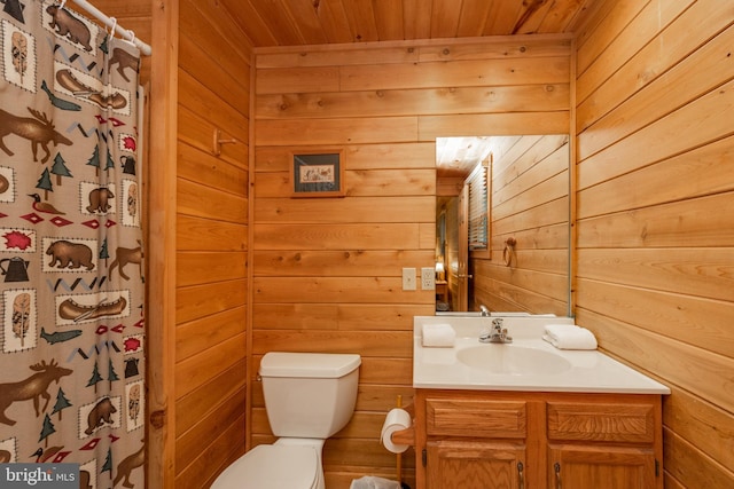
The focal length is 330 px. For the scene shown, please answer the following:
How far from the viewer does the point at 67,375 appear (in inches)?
36.3

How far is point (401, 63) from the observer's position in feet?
5.84

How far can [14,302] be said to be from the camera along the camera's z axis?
81 centimetres

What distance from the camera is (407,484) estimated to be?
1.66 meters

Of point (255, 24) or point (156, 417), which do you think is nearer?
point (156, 417)

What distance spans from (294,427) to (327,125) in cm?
155

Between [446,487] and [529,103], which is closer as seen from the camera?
[446,487]

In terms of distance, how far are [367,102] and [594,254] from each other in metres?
1.34

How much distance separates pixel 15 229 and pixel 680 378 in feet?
6.25

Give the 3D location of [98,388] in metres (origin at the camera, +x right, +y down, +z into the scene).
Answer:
(-0.81, 0.44, 1.01)

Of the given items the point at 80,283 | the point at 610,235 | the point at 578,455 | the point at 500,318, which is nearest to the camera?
the point at 80,283

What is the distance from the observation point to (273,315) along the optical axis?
6.05 feet

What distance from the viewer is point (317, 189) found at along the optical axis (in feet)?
5.95

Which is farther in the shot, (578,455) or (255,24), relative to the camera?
(255,24)

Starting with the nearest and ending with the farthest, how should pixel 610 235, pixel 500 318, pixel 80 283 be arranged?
pixel 80 283
pixel 610 235
pixel 500 318

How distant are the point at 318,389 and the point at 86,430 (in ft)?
2.84

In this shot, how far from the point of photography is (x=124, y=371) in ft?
3.48

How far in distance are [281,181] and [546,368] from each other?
159cm

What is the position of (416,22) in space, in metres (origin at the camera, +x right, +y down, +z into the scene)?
(0.24, -1.08, 1.63)

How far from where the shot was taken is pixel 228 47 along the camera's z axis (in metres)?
1.61

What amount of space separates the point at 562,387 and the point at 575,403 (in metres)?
0.08

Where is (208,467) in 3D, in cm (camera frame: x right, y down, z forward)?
(-69, 98, 146)

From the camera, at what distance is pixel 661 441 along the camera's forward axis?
111 centimetres
